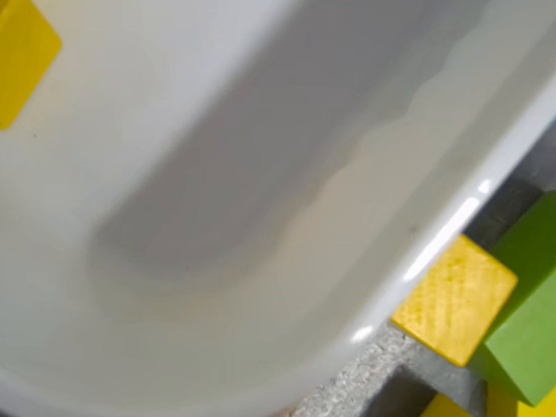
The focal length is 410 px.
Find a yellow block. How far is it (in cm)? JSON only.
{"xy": [450, 310], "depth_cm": 11.3}
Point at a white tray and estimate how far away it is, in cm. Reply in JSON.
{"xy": [139, 262], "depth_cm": 12.2}
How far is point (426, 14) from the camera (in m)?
0.12
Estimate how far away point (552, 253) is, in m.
0.12
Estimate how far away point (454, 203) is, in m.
0.07
